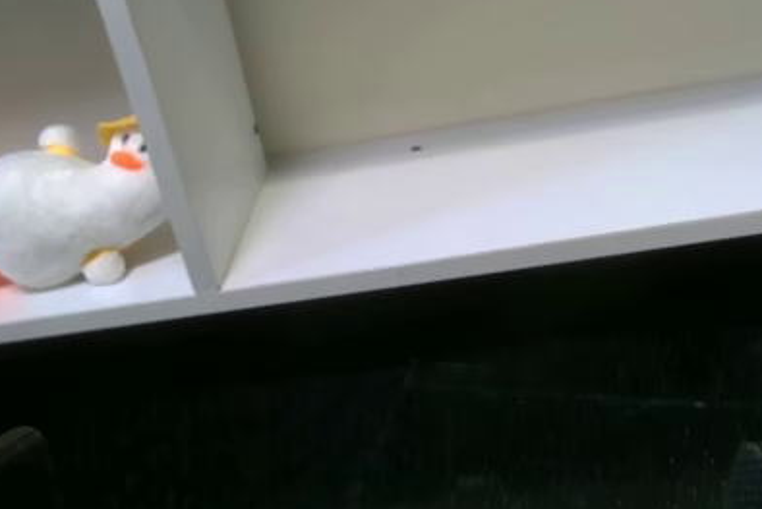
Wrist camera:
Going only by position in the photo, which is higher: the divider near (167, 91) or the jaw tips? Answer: the divider near (167, 91)
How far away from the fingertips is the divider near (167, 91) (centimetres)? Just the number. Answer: 23.2
